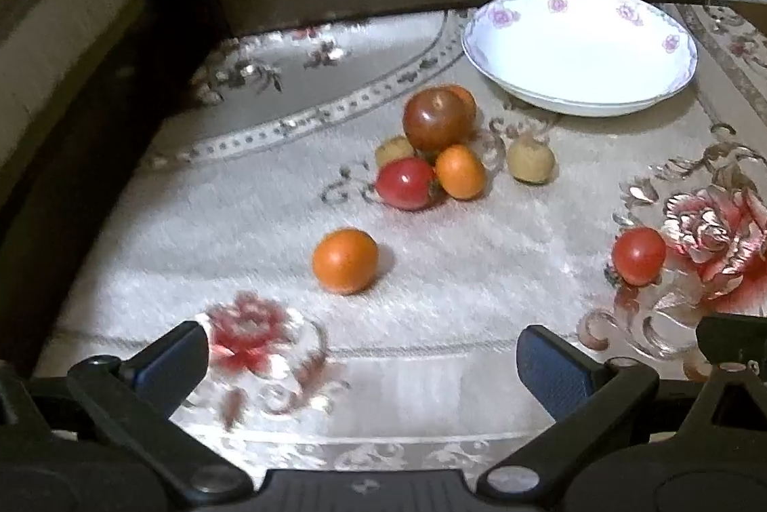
Q1. If a robot mixed up left and right and fetched what it thought was the right one of the dark tomato at pixel <436, 119> and the red tomato at pixel <639, 253> in this image, which would it bring, the red tomato at pixel <639, 253> or the dark tomato at pixel <436, 119>?
A1. the dark tomato

Q2. A robot computes the horizontal offset from the orange fruit at pixel <345, 256> to the red tomato at pixel <639, 253> in image pixels, with x increasing rightward. Is that offset negative or positive?
A2. positive

